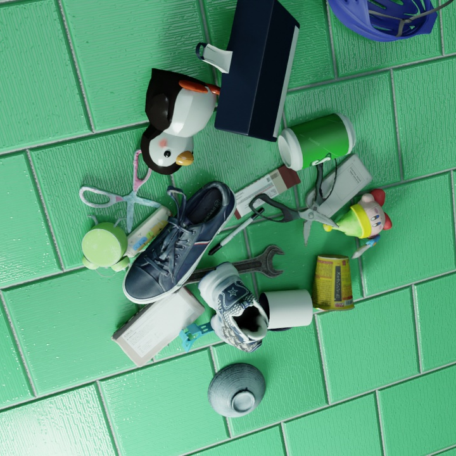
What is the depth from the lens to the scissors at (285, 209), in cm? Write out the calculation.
Opposite edges: (246, 221), (334, 221)
Real size across the line of sight ~ 18.2 cm
Size in pixels = 334 - 246 = 88 px
Focal length ~ 580 px
Distance from the camera = focal length * real size / size in pixels = 580 * 18.2 / 88 = 120.0 cm
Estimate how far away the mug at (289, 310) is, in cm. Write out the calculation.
Opposite edges: (259, 302), (312, 302)
Real size across the line of sight ~ 11.6 cm
Size in pixels = 312 - 259 = 53 px
Distance from the camera = focal length * real size / size in pixels = 580 * 11.6 / 53 = 126.9 cm
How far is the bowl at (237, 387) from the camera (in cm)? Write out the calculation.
Opposite edges: (207, 390), (265, 390)
Real size across the line of sight ~ 12.9 cm
Size in pixels = 265 - 207 = 58 px
Distance from the camera = focal length * real size / size in pixels = 580 * 12.9 / 58 = 129.0 cm
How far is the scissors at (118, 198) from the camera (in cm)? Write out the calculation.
Opposite edges: (91, 207), (149, 168)
Real size across the line of sight ~ 13.6 cm
Size in pixels = sqrt((149 - 91)**2 + (207 - 168)**2) = 70 px
Distance from the camera = focal length * real size / size in pixels = 580 * 13.6 / 70 = 112.7 cm
